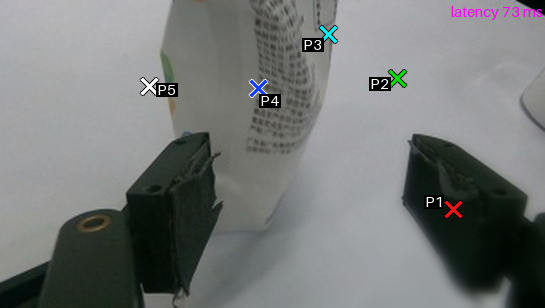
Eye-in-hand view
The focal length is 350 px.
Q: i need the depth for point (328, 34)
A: I'd say 5.4 inches.
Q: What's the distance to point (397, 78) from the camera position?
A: Depth: 10.9 inches.
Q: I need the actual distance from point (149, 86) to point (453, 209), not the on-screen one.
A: About 7.4 inches apart.
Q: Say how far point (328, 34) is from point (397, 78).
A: Approximately 6.4 inches.
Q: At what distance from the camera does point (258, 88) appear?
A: The camera is 4.4 inches from point (258, 88).
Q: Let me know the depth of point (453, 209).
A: It's 3.2 inches away.
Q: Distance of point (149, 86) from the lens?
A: The camera is 8.5 inches from point (149, 86).
